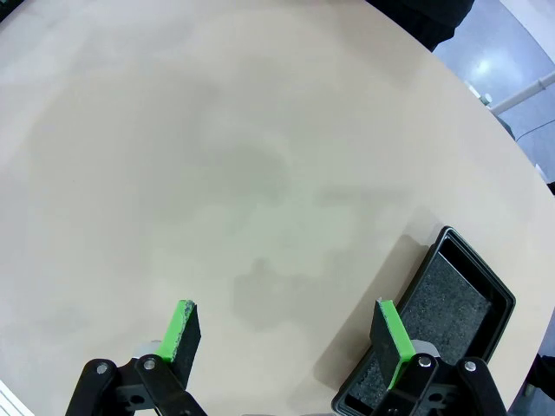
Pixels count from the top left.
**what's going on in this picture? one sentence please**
two black gripper parts with bright green pads reach over a pale, mostly empty table, with a black tray with a dark grey lining at the lower right.

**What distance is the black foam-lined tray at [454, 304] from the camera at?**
around 27 centimetres

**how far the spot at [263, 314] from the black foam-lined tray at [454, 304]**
around 19 centimetres

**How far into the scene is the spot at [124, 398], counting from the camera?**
around 8 centimetres

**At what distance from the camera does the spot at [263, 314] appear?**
around 24 centimetres

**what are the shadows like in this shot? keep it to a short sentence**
there are several soft-edged shadows spread across the pale surface.

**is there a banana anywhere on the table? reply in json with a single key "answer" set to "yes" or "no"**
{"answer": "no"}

